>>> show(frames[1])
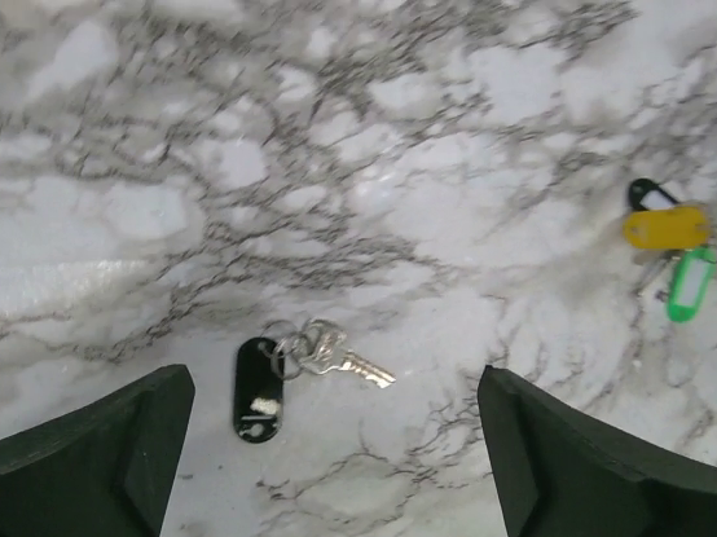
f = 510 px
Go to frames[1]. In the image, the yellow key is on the right.
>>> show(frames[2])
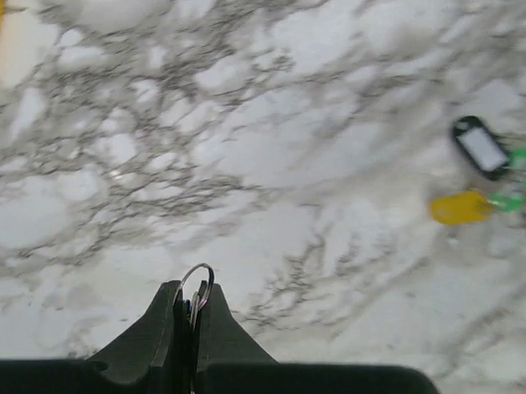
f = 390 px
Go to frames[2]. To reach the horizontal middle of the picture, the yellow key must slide left.
